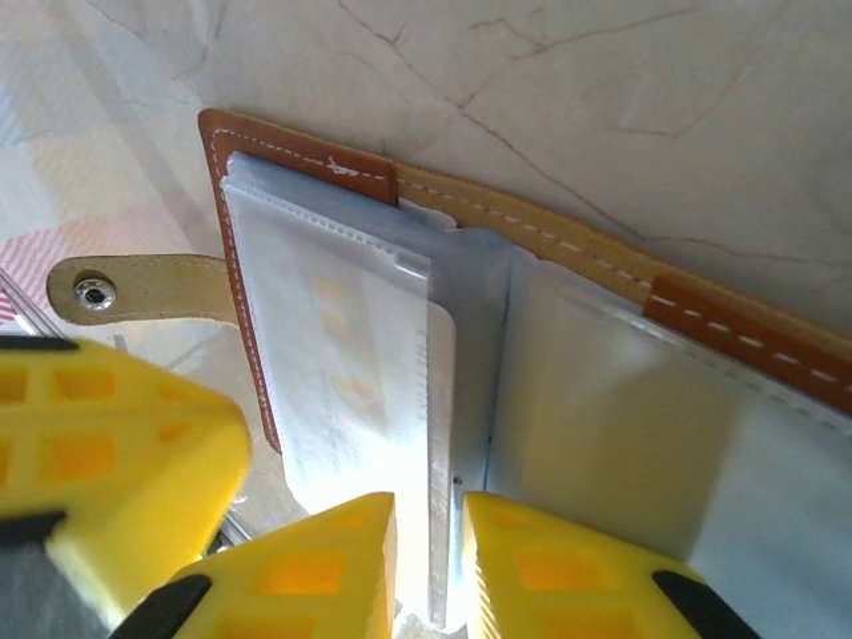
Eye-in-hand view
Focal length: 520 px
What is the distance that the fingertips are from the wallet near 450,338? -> It's 40 millimeters.
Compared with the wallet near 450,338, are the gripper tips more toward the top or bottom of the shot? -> The gripper tips are closer to the bottom edge than the wallet near 450,338.
